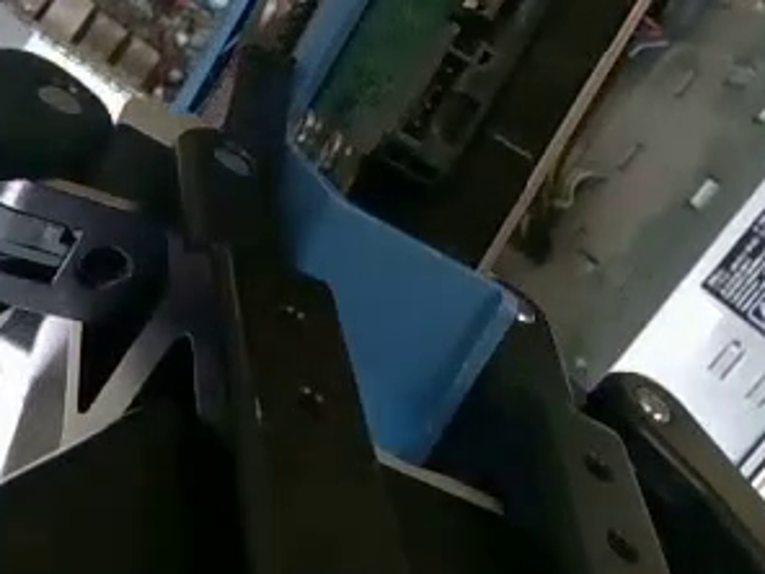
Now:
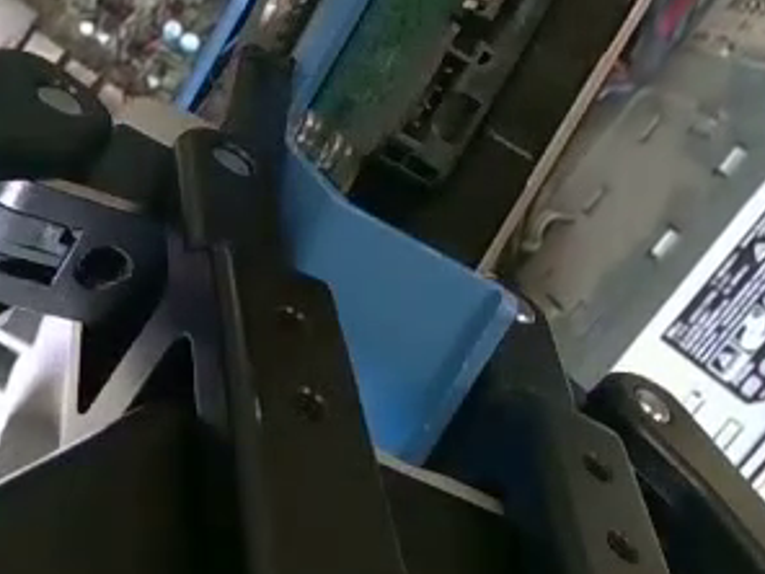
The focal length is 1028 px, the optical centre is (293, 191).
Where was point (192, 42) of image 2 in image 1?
out of view
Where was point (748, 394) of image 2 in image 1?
out of view
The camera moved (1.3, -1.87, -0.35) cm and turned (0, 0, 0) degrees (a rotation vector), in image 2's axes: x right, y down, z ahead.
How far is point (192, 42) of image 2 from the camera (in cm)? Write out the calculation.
Same point in image 1: out of view, so can't triangulate
Depth: about 44.9 cm
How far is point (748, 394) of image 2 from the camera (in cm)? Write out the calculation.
Same point in image 1: out of view, so can't triangulate
Depth: about 36.5 cm
